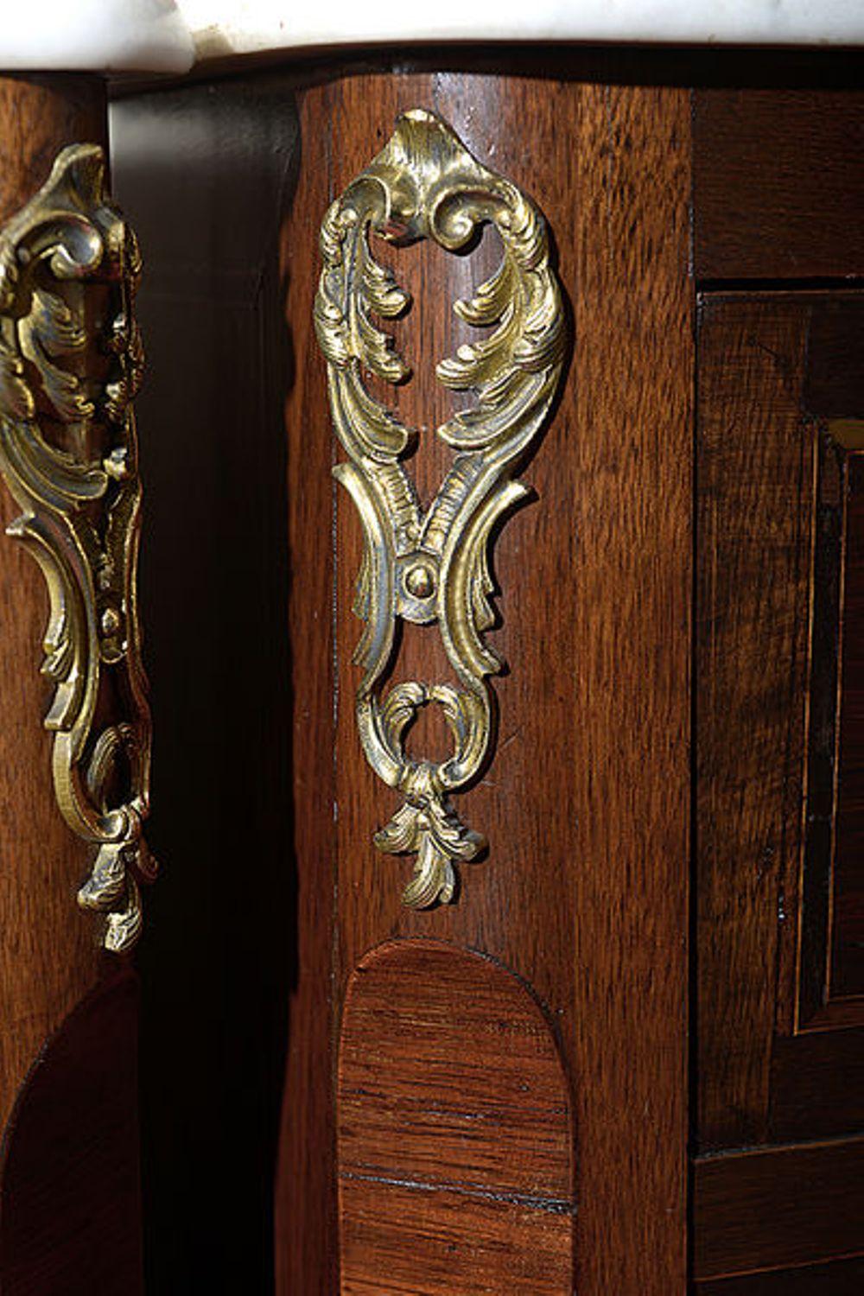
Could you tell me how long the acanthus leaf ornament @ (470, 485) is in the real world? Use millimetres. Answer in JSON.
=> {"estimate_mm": 160}
